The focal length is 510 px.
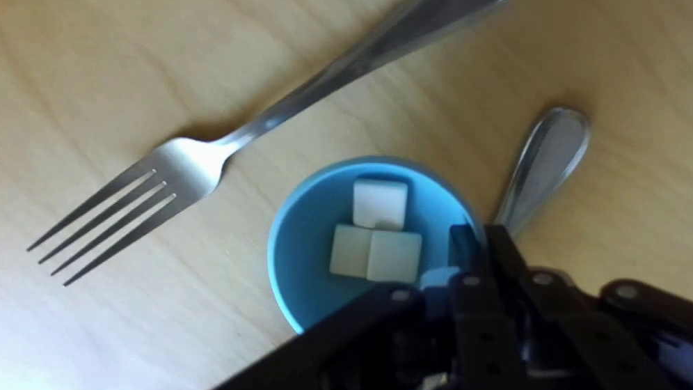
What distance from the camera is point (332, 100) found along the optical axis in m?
0.210

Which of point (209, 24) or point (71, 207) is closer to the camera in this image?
point (209, 24)

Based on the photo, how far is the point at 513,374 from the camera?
85mm

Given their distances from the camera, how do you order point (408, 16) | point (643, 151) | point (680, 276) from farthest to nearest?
1. point (680, 276)
2. point (643, 151)
3. point (408, 16)

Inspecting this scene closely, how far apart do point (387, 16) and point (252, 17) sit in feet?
0.170

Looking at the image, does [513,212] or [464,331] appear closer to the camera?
[464,331]

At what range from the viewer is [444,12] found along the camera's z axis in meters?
0.194

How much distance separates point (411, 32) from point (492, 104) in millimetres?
45

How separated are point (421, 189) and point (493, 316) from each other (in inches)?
3.16

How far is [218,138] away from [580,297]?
0.506 ft

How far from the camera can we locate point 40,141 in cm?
21.8

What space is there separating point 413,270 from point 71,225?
0.494ft

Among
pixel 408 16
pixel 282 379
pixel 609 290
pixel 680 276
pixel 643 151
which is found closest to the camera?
pixel 282 379

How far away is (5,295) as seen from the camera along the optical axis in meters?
0.244

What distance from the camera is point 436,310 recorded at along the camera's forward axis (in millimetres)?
123

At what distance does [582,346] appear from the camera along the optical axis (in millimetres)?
91

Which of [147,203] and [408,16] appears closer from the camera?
[408,16]

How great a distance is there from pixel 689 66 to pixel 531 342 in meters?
0.161

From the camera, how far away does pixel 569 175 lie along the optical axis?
0.220 m

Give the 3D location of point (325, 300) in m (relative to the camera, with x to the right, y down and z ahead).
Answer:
(-0.007, 0.037, 0.182)

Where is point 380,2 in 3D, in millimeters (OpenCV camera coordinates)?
(13, -74, 197)

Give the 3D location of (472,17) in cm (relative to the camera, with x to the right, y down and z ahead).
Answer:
(4.9, -6.9, 19.4)

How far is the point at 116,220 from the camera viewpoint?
0.751 feet
